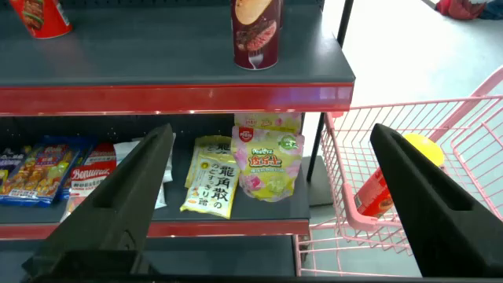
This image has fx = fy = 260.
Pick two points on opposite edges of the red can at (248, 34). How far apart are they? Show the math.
True size ≈ 6.0 cm
Edge pixels: (233, 34), (278, 34)
Size in the image = 278 - 233 = 45 px
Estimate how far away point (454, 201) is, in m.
0.083
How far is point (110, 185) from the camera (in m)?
0.085
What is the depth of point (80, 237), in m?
0.067
